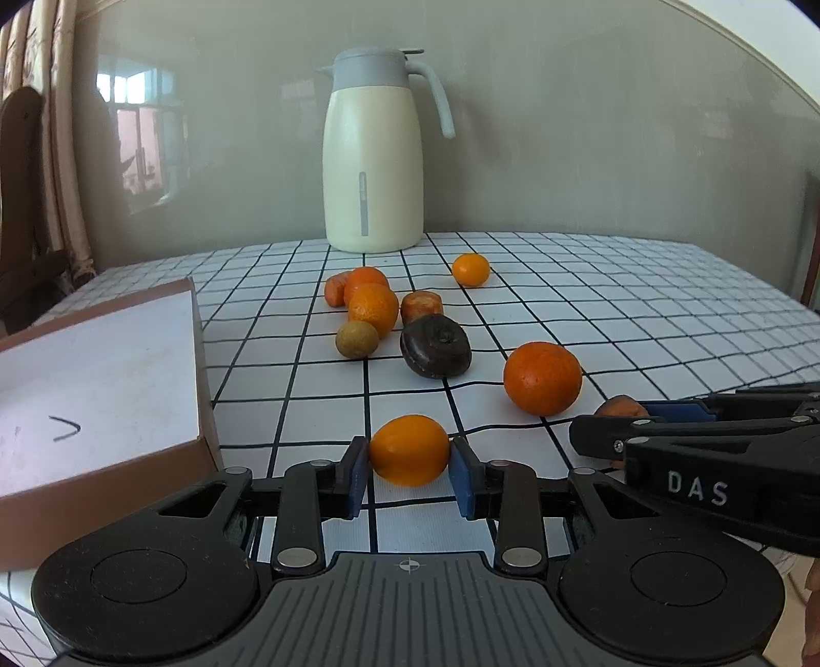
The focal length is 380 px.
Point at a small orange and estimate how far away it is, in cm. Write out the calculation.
Location: (374, 304)
Endpoints: (353, 295), (396, 319)
Size in the image = √((396 - 353)² + (319 - 295)²) = 49 px
Real size ≈ 3.4 cm
Depth = focal length · real size / size in the image = 380 · 3.4 / 49 = 26.4 cm
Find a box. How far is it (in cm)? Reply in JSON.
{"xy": [106, 415], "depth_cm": 18.9}
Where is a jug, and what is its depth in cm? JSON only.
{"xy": [371, 149], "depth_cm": 40.5}
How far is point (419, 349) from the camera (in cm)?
22.2
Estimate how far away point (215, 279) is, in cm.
41.1
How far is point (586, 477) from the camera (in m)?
0.088
